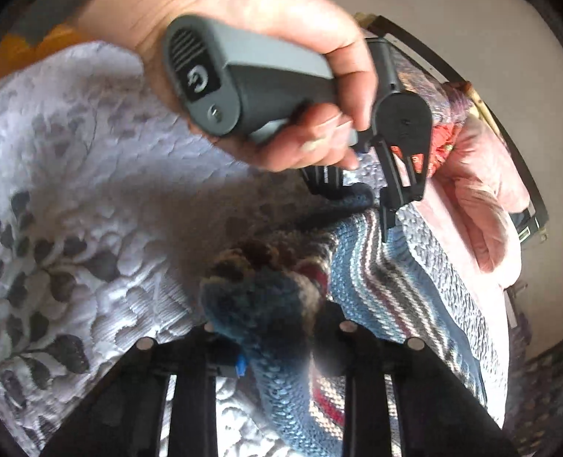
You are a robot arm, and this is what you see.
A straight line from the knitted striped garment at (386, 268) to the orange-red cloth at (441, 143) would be 25 inches long.
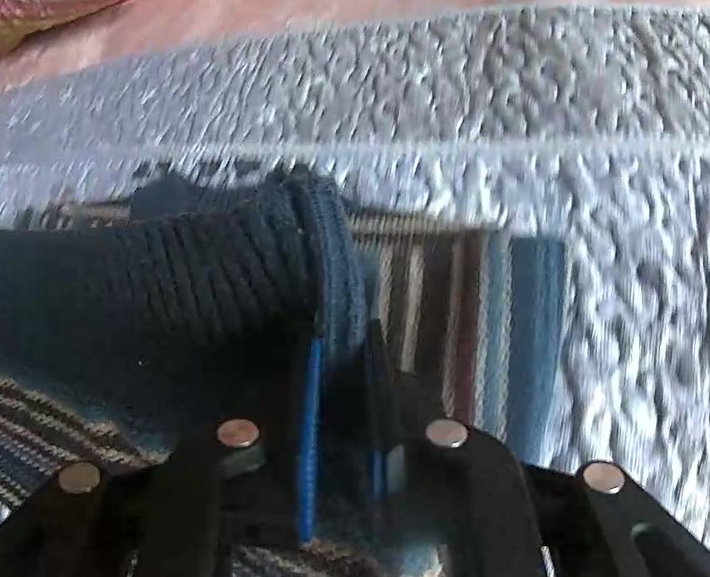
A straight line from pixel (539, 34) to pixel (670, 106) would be 5 inches long.
